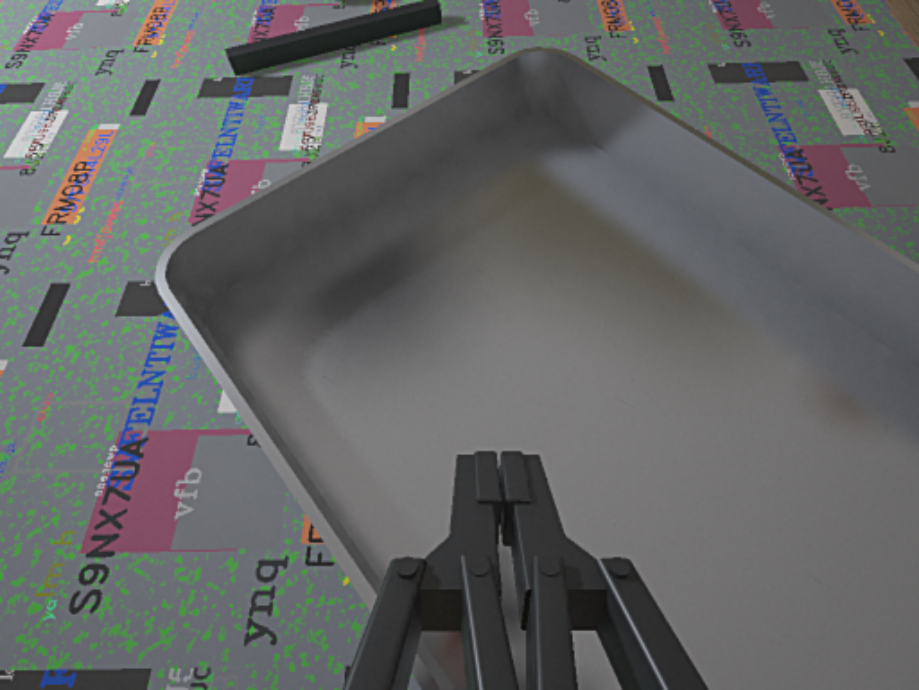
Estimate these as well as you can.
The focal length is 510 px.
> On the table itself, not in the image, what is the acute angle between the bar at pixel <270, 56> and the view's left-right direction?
about 22°
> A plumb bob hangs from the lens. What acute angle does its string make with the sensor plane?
about 61°
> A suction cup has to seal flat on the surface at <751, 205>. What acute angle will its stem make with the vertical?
about 90°
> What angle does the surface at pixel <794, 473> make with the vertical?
about 90°
